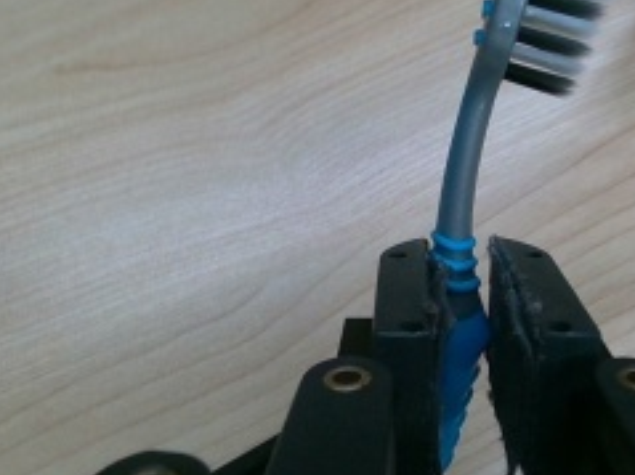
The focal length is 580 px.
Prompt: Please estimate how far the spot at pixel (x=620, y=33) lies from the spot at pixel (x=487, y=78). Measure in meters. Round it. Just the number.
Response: 0.12

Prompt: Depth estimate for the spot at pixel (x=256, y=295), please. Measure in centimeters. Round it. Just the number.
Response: 18

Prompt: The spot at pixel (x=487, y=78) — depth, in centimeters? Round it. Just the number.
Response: 10

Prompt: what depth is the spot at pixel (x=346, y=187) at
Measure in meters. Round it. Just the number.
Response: 0.18

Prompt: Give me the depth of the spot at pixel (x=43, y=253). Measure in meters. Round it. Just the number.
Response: 0.19

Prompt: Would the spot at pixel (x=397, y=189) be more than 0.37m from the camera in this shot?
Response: no

